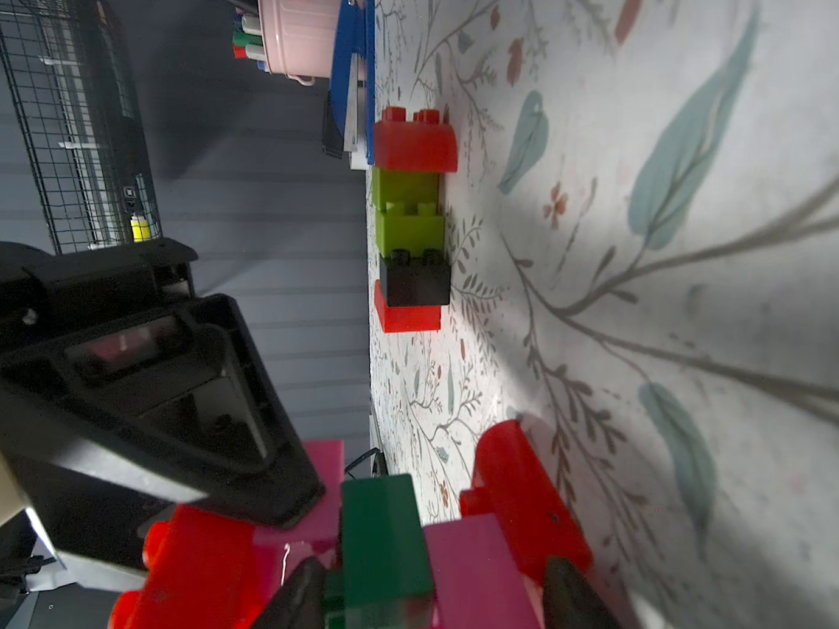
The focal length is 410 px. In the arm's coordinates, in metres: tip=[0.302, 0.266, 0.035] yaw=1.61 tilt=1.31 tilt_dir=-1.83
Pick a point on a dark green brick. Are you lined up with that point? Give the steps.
Dark green brick: pixel (381, 535)
Going straight down, the gripper lands at: (443, 582)
Gap right in the picture ≈ -0.011 m
Gap up in the picture ≈ 0.006 m
Picture right, in the arm's axes = (cos(yaw), sin(yaw)) = (cos(1.61), sin(1.61)) = (-0.039, 0.999)
Picture up, in the arm's axes = (-sin(yaw), cos(yaw)) = (-0.999, -0.039)
Move = gap right · picture right + gap up · picture up = -0.011 · (-0.039, 0.999) + 0.006 · (-0.999, -0.039) = (-0.006, -0.011) m
New position = tip + move = (0.302, 0.266) + (-0.006, -0.011) = (0.296, 0.255) m
Distance to move = √((-0.006)² + (-0.011)²) = 0.013 m
Lined up (within 0.02 m)? 0.013 < 0.02, so yes
